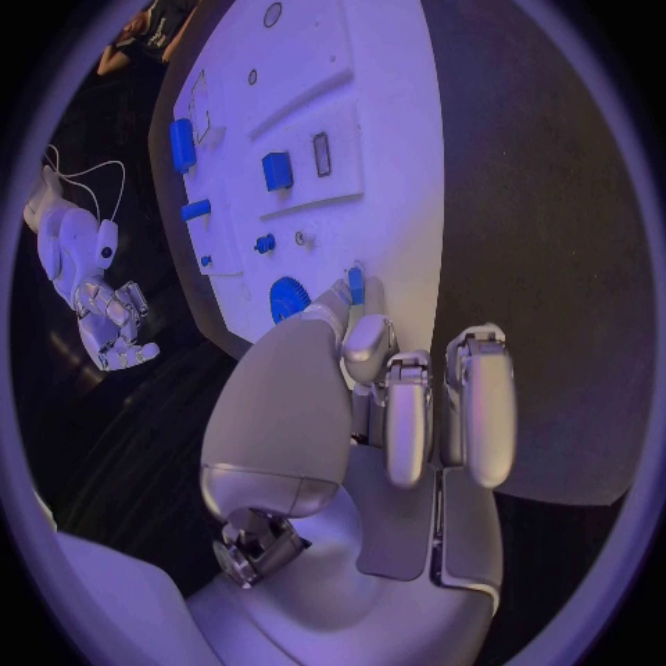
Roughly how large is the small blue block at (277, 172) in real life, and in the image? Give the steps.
Actual size ≈ 2.3 cm
Edges: (274, 152), (281, 188)
Size in the image = √((281 − 274)² + (188 − 152)²) = 37 px
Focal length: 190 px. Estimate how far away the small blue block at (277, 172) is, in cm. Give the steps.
Distance = focal length × actual size / size in the image = 190 × 2.3 / 37 = 11.8 cm
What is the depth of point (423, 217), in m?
0.101
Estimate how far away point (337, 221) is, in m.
0.133
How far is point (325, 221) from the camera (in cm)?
13.8
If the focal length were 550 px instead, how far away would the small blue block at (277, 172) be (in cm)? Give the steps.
Distance = focal length × actual size / size in the image = 550 × 2.3 / 37 = 34.2 cm
